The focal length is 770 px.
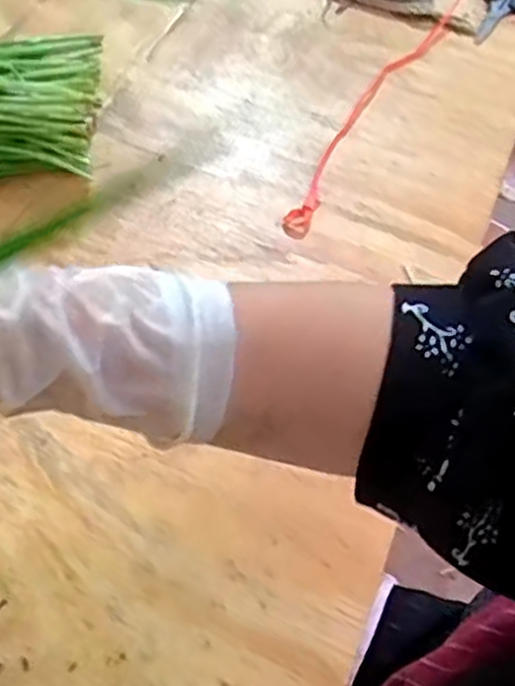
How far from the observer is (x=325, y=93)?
2.079ft

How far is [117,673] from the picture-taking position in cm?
39.0

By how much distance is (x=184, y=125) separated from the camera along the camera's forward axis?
1.972ft

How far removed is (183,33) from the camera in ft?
2.15

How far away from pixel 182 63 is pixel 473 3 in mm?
292

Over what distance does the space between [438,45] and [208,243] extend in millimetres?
317

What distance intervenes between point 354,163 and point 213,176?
0.11 m

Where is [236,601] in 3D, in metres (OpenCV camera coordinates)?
(-0.011, 0.137, 0.412)

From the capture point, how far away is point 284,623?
0.41 m

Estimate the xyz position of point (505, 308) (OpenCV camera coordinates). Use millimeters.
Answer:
(84, -12, 255)

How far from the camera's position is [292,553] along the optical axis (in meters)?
0.43

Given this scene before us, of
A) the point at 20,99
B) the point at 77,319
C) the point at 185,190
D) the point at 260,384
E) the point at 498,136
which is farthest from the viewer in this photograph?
the point at 498,136

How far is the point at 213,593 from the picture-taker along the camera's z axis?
0.41m

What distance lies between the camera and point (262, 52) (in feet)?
2.15

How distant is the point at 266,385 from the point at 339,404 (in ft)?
0.09

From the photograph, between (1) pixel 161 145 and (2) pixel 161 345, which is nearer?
(2) pixel 161 345

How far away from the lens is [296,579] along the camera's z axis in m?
0.42

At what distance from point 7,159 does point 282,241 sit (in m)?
0.20

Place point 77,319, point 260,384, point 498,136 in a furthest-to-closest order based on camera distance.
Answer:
point 498,136
point 260,384
point 77,319

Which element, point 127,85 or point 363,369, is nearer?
point 363,369

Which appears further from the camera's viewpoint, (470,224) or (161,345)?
(470,224)

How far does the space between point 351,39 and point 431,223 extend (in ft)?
0.73

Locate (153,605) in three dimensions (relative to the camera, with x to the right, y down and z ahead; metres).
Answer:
(-0.054, 0.137, 0.408)
